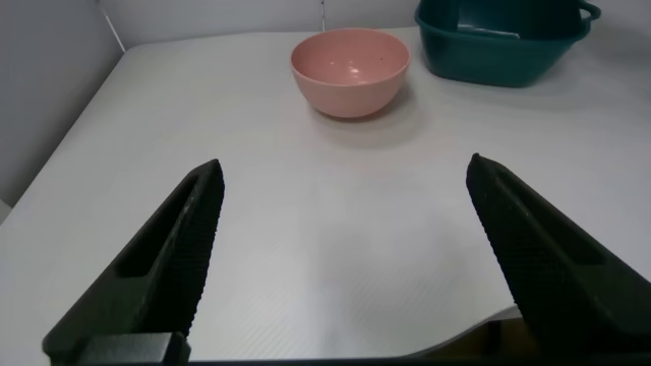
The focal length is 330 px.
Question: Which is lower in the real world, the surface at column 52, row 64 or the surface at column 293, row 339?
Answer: The surface at column 293, row 339 is lower.

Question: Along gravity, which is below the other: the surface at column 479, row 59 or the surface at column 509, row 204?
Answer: It's the surface at column 479, row 59.

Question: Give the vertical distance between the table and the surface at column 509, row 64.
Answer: Its height is 4.2 cm.

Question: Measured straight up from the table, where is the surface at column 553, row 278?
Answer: Its height is 18.5 cm.

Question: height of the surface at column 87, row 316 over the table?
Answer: It's 19.6 cm up.

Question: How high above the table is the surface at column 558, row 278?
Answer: Its height is 18.7 cm.

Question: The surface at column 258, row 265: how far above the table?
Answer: It's 0.0 cm up.

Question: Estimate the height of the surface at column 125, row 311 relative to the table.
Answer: Its height is 19.6 cm.

